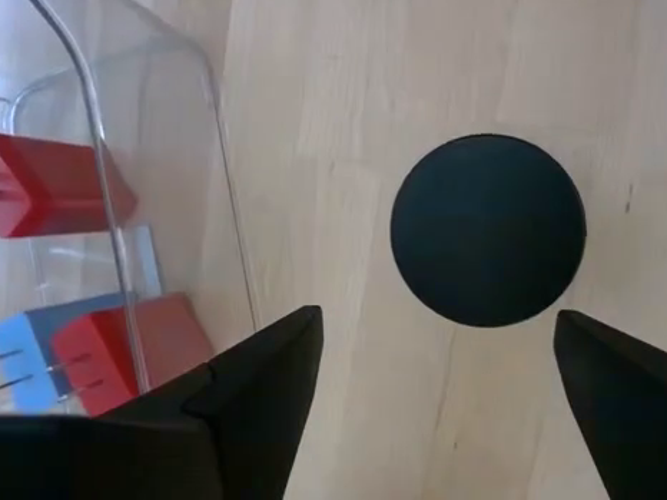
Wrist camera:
Question: The blue plug block @ x=22, y=334 is fixed in place. Closer to the camera or farther from it: which way does the black round disc have to go to reach it?
[A] closer
[B] farther
Answer: B

Question: Is the black round disc closer to the camera or farther from it than the red plug block @ x=27, y=178?
[A] closer
[B] farther
Answer: A

Question: The direction from the red plug block @ x=27, y=178 to the blue plug block @ x=22, y=334 in the image: down or up?
[A] down
[B] up
Answer: A

Question: Toward which side of the image, left or right, must the black round disc move to be horizontally centred?
[A] right
[B] left
Answer: B

Question: From the camera's viewpoint, is the gripper to the left of the blue plug block @ x=22, y=334?
[A] Yes
[B] No
Answer: B

